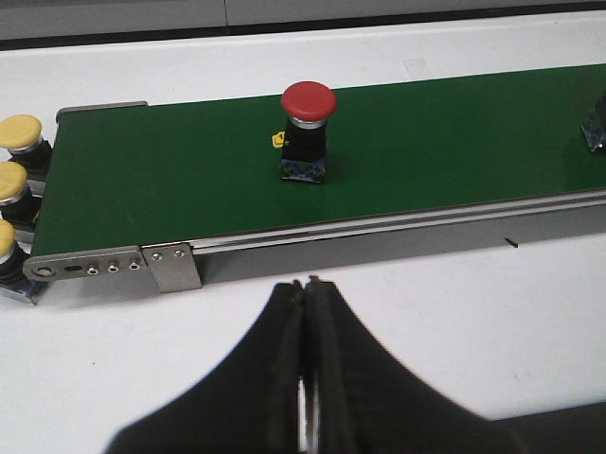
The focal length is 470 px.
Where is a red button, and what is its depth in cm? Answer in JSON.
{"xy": [308, 101], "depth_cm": 33.0}
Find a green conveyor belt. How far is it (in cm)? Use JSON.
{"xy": [158, 174], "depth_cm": 37.7}
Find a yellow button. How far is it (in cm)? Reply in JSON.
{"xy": [20, 130], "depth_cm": 39.4}
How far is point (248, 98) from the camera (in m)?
0.43
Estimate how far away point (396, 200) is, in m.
0.36
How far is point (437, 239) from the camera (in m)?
0.43
